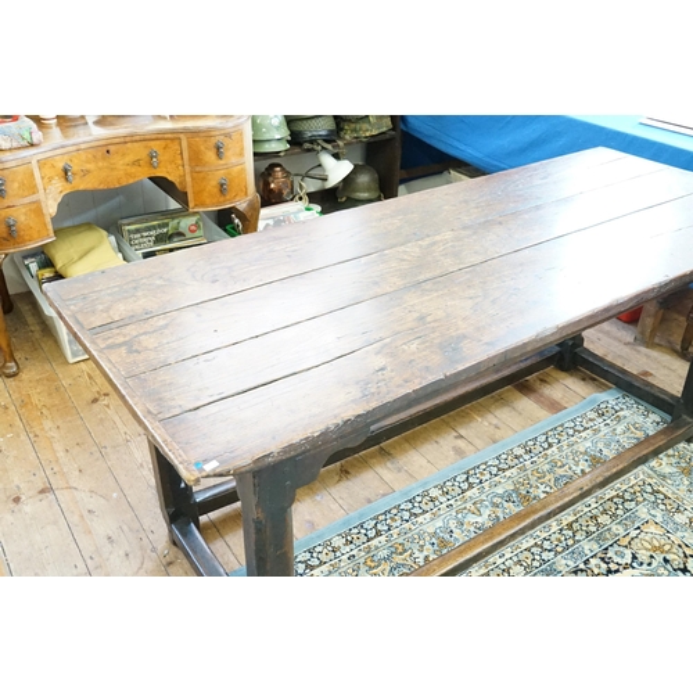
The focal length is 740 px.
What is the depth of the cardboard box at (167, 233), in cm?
267.8
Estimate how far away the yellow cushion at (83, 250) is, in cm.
248.6
